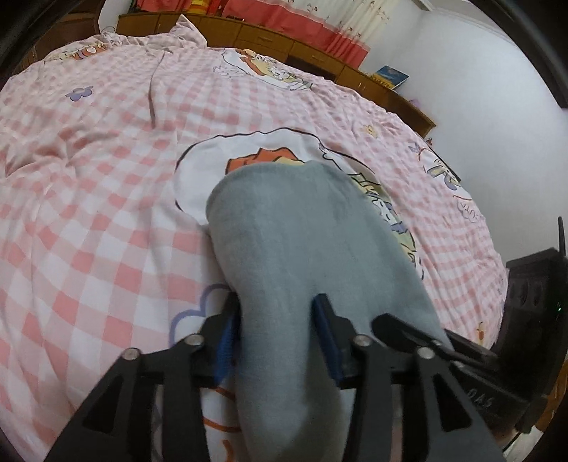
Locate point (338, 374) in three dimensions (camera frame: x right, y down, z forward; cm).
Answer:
(2.3, 4.8, 6.7)

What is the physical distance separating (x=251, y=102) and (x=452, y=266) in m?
0.481

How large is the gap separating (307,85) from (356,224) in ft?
1.951

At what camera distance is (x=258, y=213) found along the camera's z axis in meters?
0.120

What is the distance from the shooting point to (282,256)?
116 millimetres

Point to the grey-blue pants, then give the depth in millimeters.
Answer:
[294,231], 129 millimeters

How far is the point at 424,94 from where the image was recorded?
5.160 feet

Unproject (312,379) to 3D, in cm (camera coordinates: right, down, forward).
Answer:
(1.8, 6.7, 9.1)

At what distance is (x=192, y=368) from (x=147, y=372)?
1.9 centimetres

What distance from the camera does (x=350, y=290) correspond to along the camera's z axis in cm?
13.3

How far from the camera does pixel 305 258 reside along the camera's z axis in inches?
4.93

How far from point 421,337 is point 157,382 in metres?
0.148

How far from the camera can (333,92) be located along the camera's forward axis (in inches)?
23.51

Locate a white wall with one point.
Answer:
[479,106]

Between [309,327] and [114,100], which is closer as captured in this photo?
[309,327]

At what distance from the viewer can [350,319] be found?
0.407ft

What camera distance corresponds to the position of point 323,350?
0.089 meters

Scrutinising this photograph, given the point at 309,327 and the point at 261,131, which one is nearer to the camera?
the point at 309,327

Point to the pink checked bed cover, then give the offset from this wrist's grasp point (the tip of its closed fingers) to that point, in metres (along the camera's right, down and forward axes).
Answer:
(88,213), offset (-0.145, -0.058, -0.007)

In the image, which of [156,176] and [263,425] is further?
[156,176]
